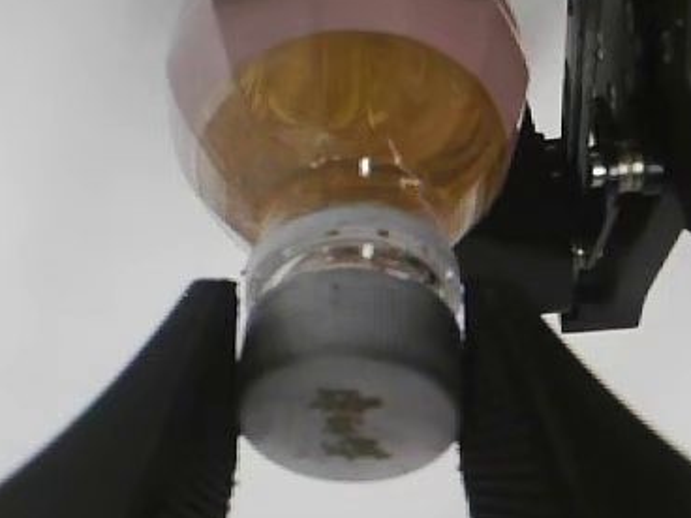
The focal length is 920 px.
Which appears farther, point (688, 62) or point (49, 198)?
point (49, 198)

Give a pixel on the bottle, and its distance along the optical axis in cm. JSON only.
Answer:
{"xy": [350, 117], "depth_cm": 13.2}

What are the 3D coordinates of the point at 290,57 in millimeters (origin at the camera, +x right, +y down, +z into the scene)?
(-8, -30, 133)

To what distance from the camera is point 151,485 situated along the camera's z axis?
78 millimetres

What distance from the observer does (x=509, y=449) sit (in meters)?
0.094

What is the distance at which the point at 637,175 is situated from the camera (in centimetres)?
14.9

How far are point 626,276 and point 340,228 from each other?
0.095 meters

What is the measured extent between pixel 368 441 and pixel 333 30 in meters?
0.059

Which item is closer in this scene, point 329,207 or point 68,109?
point 329,207

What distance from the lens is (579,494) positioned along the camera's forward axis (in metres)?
0.075

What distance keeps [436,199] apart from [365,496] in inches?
17.08

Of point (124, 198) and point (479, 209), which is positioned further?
point (124, 198)

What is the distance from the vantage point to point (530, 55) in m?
0.349

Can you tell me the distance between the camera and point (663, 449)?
8.3cm

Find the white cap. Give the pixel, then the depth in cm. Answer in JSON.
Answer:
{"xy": [350, 389], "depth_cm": 10.7}

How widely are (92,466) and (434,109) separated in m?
0.076

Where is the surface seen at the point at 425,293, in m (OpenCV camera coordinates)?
(0.010, 0.004, 0.112)

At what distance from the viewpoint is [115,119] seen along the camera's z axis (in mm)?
348

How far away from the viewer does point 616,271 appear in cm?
19.0
